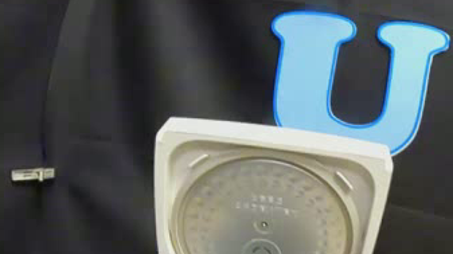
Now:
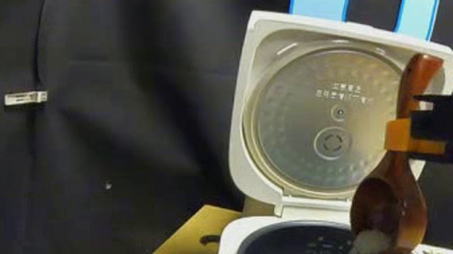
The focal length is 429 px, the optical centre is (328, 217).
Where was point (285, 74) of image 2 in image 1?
[201, 185]
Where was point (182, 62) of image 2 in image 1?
hidden
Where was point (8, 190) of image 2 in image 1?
out of view
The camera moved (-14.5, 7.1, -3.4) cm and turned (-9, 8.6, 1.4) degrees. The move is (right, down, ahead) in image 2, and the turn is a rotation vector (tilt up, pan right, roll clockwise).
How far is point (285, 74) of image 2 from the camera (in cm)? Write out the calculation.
In image 1: (201, 185)
Lens distortion: too large to triangulate
Depth by eye ≈ 41.6 cm
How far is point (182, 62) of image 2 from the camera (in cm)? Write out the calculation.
In image 1: hidden, so can't triangulate
Depth by eye ≈ 75.2 cm
